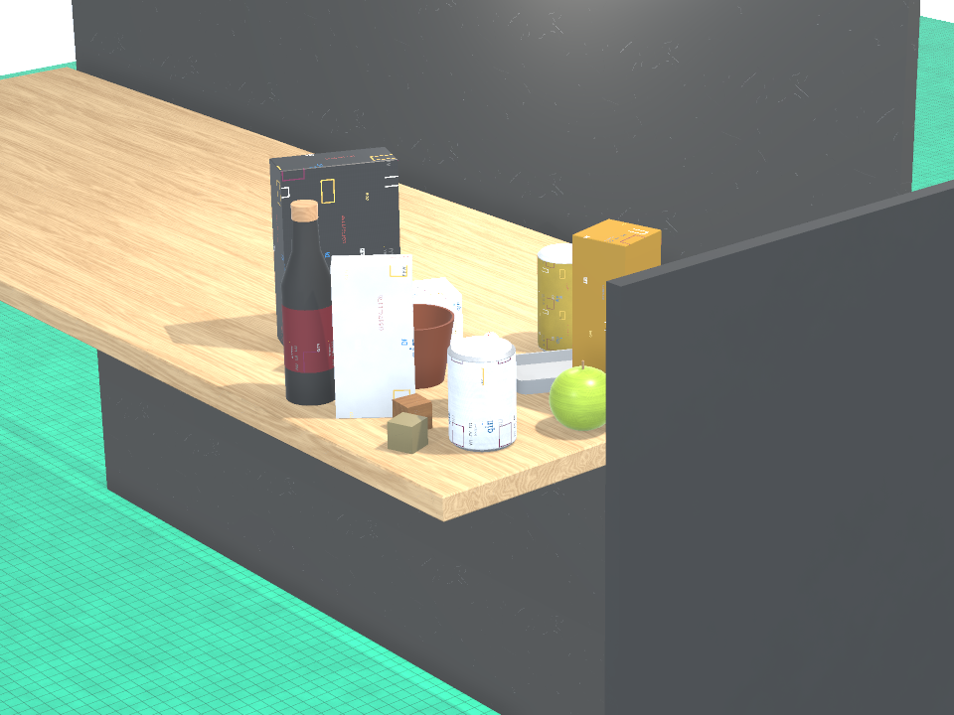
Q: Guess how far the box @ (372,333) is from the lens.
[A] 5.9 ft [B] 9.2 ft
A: [B] 9.2 ft
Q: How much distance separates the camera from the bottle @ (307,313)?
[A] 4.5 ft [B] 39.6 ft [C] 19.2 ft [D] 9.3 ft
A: [D] 9.3 ft
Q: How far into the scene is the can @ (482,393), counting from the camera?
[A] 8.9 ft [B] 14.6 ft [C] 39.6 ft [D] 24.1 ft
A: [A] 8.9 ft
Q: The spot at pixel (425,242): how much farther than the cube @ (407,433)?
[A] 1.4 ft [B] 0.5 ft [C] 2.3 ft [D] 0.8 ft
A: [C] 2.3 ft
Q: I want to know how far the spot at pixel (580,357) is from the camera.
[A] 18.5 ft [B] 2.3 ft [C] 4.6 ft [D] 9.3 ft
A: [D] 9.3 ft
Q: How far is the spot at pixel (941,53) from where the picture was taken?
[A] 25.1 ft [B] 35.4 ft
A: [A] 25.1 ft
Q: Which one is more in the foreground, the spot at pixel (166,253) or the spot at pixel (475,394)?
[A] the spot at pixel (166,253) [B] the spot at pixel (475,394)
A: [B] the spot at pixel (475,394)
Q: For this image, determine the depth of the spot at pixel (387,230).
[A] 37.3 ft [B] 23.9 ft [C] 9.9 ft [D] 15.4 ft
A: [C] 9.9 ft
